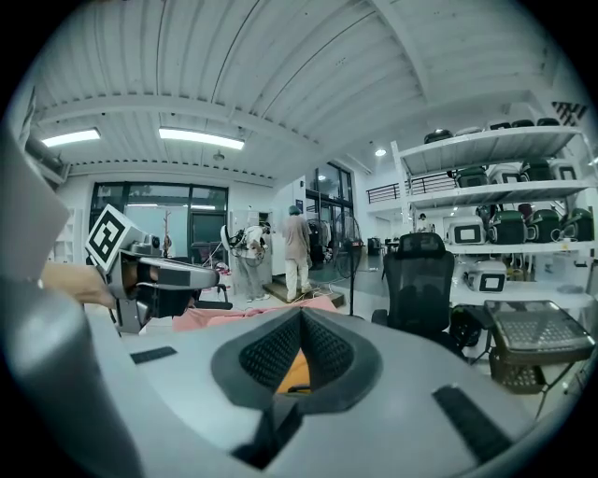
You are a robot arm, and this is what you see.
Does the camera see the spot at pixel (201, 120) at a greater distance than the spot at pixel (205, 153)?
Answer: No.
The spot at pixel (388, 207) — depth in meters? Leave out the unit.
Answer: 6.48
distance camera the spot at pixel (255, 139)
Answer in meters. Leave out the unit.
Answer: 2.14
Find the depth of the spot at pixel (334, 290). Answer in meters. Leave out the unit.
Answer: 2.41
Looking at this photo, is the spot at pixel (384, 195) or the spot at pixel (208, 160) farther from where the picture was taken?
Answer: spot at pixel (384, 195)
